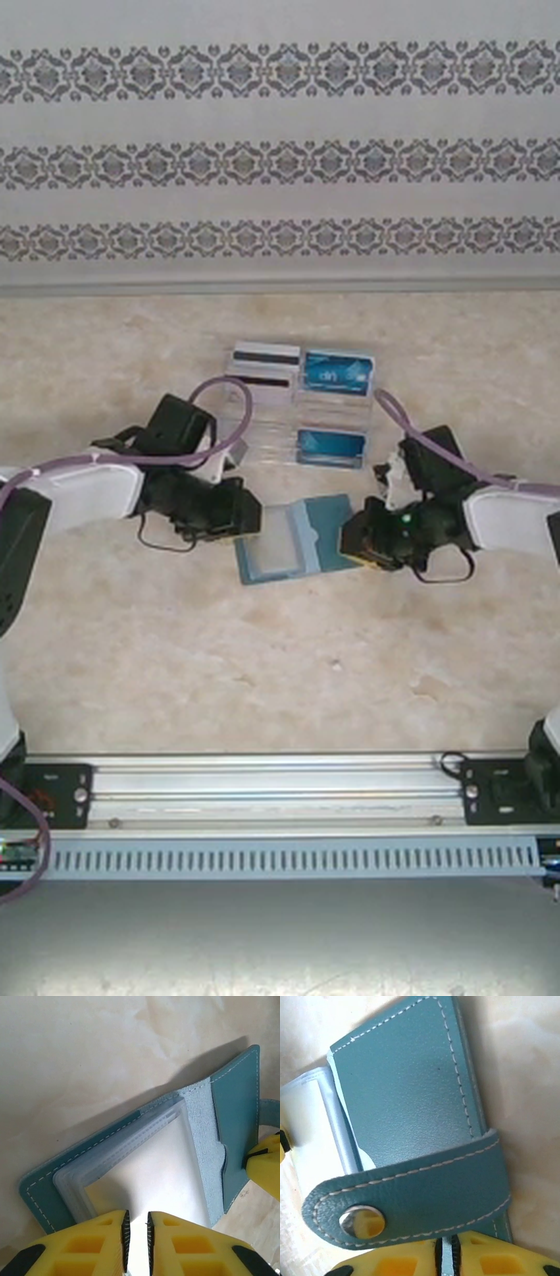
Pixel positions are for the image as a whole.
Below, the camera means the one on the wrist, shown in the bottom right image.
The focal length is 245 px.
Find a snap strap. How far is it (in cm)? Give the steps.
Position in the image: (417, 1189)
Endpoints: (313, 1230), (506, 1171)
Size in the image = √((506 − 313)² + (1230 − 1171)²) = 202 px
Actual size ≈ 5.1 cm
Distance = focal length × actual size / size in the image = 245 × 5.1 / 202 = 6.2 cm
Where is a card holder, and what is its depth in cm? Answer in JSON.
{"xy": [404, 1077], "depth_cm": 7.6}
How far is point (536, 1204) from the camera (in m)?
0.071
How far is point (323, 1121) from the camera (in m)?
0.117
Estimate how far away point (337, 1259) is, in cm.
20.1
